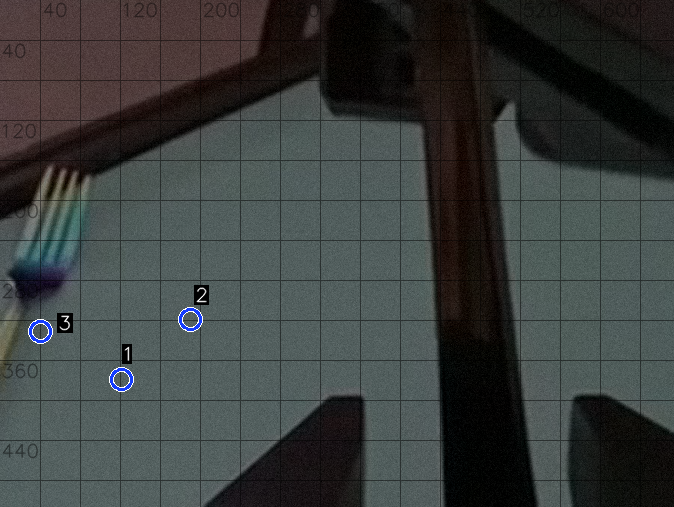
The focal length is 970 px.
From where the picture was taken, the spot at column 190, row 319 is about four hundred fifty-one millimetres away.
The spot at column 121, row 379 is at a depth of four hundred eighteen millimetres.
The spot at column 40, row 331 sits four hundred twenty-six millimetres from the camera.
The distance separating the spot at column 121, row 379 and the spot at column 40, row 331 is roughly forty-two millimetres.
